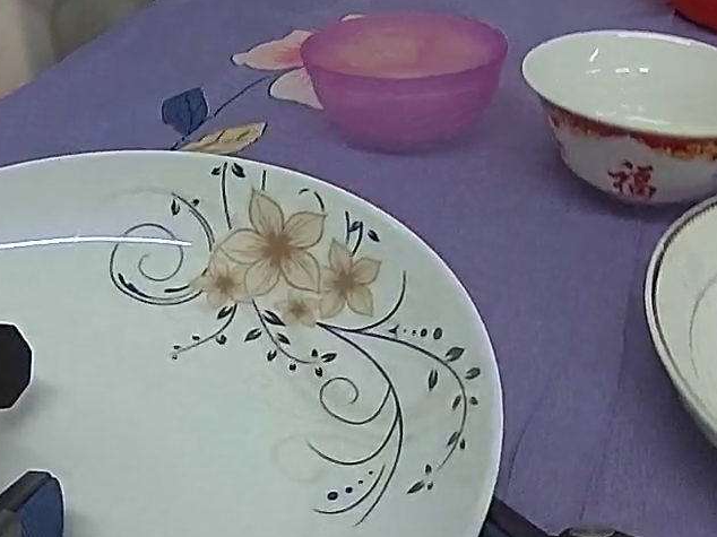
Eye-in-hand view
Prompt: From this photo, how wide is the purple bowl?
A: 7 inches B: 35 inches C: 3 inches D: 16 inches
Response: C

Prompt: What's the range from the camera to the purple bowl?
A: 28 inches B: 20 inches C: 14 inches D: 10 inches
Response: C

